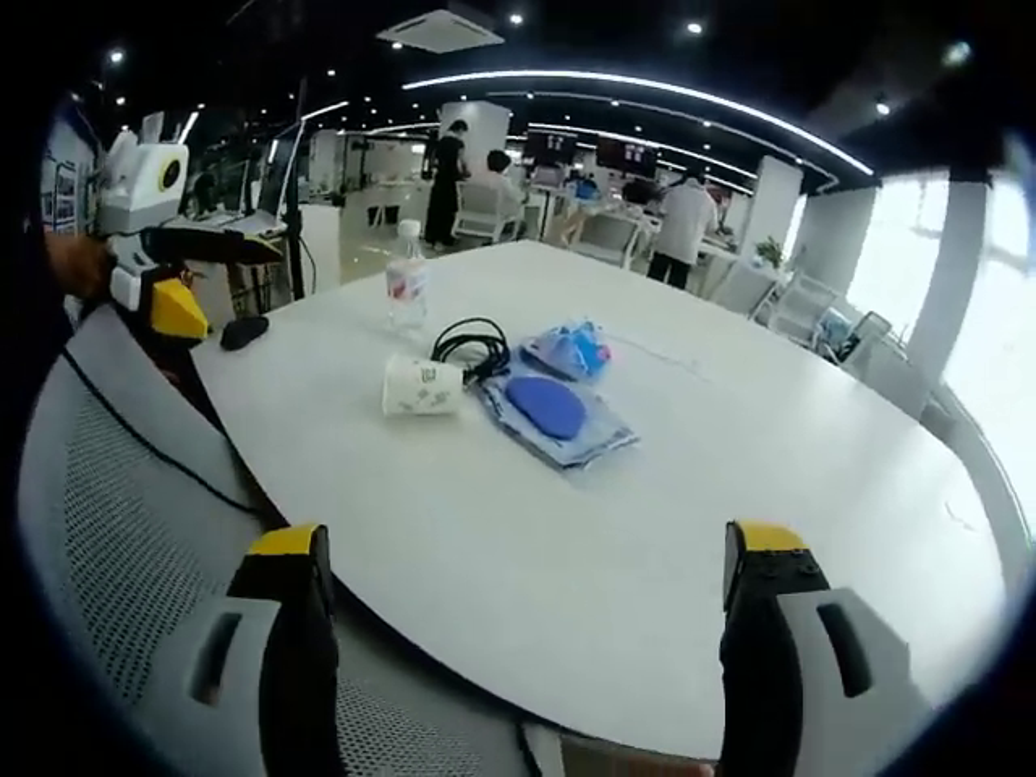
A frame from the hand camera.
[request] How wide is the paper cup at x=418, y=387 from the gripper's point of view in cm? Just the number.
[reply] 5.7
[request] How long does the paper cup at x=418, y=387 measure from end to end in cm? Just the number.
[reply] 8.2
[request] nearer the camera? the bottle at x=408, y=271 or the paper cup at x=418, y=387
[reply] paper cup
